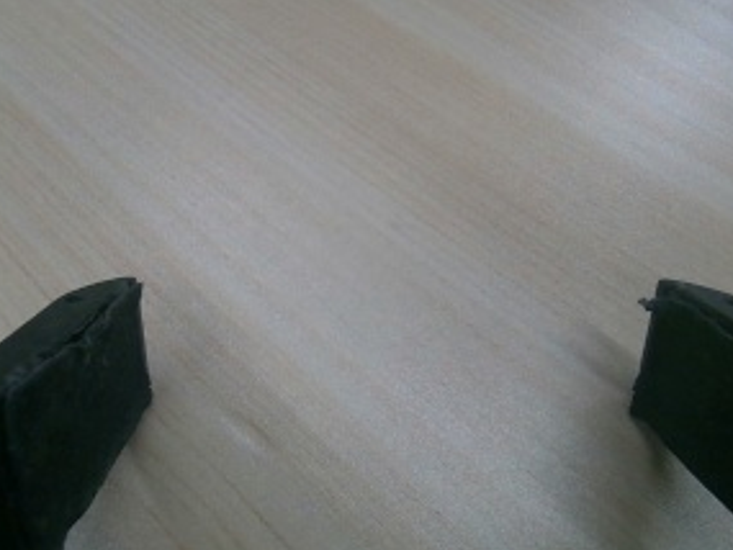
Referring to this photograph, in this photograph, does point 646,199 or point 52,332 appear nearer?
point 52,332

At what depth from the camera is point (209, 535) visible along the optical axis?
9.0cm

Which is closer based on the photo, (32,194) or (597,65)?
(32,194)

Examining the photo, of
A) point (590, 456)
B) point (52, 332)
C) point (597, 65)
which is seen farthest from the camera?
point (597, 65)

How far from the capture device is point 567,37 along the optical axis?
145 mm

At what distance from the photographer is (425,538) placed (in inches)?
3.59

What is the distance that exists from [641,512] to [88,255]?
11.2 cm

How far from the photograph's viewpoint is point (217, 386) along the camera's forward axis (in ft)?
0.330

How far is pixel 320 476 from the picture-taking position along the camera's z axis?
0.310 feet

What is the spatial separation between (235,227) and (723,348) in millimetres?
86

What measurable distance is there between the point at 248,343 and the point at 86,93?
7.7 centimetres

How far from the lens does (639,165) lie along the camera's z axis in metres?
0.127

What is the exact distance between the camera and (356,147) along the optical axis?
12.6cm

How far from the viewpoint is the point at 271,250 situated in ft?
0.372

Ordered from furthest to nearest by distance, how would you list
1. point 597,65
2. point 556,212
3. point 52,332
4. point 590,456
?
point 597,65, point 556,212, point 590,456, point 52,332

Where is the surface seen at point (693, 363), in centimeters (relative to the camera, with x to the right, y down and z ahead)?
(4.2, 1.2, 7.5)

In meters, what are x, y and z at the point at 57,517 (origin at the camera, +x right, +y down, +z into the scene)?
(-0.036, 0.028, 0.063)

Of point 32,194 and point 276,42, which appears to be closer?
point 32,194

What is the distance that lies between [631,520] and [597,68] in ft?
0.340

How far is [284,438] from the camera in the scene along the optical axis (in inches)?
3.82

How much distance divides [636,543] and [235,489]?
6.6cm

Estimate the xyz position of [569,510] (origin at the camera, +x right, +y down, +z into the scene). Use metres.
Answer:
(0.033, 0.039, 0.094)

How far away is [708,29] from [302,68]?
0.106 meters
